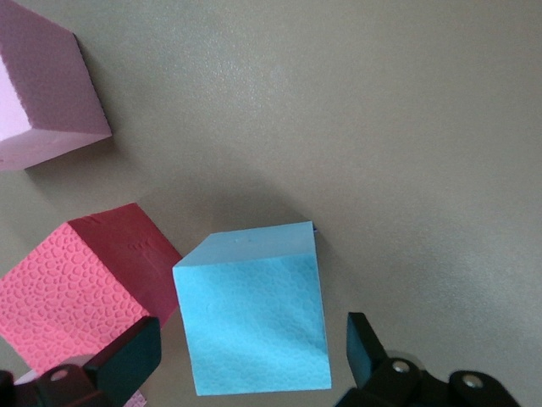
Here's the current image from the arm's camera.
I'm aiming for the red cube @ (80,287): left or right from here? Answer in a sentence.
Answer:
Relative to the gripper, the red cube @ (80,287) is on the left.
